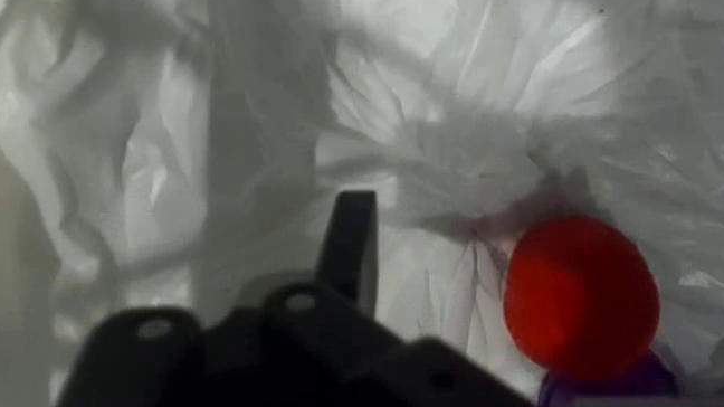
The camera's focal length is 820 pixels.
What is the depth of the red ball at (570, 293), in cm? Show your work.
True span: about 4.4 cm
Edge pixels: (509, 262), (654, 335)
Span in the image = sqrt((654 - 509)^2 + (335 - 262)^2) = 162 px
Distance = focal length * true span / span in the image = 820 * 4.4 / 162 = 22.3 cm
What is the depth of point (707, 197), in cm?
25.1
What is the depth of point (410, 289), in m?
0.26
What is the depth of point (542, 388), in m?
0.27
